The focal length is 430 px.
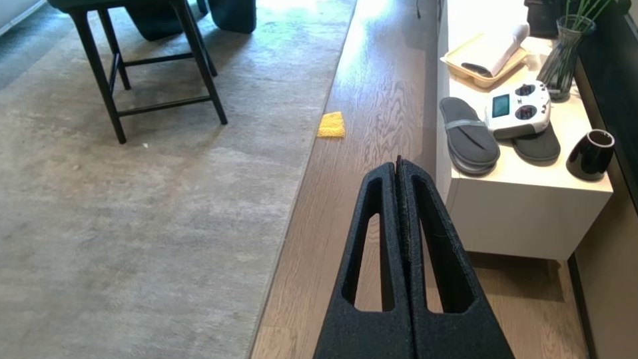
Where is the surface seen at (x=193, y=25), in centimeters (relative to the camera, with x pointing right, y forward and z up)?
(-44.7, 158.9, 55.0)

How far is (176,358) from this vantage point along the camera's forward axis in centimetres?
115.4

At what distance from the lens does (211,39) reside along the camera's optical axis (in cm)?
232.1

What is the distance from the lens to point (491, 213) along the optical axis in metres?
1.086

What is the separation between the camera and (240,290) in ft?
4.204

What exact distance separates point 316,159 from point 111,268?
2.538 ft

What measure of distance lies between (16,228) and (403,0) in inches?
87.66

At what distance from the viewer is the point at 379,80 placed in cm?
200.0

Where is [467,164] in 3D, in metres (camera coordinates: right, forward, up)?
(0.357, 1.006, 0.036)

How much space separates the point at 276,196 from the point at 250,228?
0.155 metres

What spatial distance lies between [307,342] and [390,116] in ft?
3.354

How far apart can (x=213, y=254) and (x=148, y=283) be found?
0.201 meters

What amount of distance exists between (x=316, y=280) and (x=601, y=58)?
1115mm

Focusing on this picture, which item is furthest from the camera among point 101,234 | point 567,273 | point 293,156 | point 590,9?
point 293,156

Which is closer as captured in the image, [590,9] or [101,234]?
[590,9]

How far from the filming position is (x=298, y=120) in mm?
1819

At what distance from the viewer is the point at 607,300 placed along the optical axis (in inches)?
41.16

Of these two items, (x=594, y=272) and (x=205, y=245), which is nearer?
(x=594, y=272)

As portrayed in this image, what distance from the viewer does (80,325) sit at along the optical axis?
124.5 cm

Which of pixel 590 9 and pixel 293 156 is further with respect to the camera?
pixel 293 156

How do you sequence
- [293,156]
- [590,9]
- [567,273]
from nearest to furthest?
[590,9], [567,273], [293,156]

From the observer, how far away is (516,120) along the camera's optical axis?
1.053 meters

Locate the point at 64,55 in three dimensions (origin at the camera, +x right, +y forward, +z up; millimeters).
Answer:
(-1271, 2269, 618)
